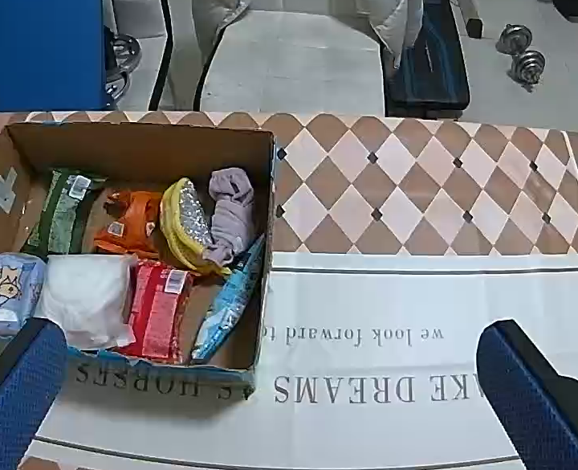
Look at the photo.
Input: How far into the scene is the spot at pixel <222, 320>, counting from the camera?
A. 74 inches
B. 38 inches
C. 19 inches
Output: C
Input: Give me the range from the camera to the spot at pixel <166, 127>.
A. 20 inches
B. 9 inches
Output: A
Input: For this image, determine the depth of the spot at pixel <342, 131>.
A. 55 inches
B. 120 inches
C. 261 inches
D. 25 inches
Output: D
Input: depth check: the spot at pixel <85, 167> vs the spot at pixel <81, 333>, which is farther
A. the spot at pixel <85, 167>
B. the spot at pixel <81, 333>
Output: A
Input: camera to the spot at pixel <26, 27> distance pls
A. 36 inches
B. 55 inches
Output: A
